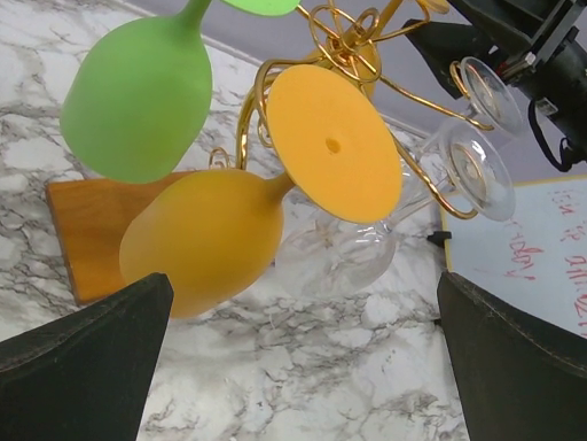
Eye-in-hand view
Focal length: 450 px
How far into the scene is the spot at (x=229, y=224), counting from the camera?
23.2cm

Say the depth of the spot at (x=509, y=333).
9.1cm

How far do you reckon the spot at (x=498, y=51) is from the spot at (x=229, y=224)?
29.1cm

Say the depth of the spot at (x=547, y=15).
32.7cm

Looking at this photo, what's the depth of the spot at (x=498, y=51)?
37.3cm

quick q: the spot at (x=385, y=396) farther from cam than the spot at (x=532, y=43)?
yes

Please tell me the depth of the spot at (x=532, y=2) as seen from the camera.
32.8cm

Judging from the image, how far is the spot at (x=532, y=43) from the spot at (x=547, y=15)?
3.2cm

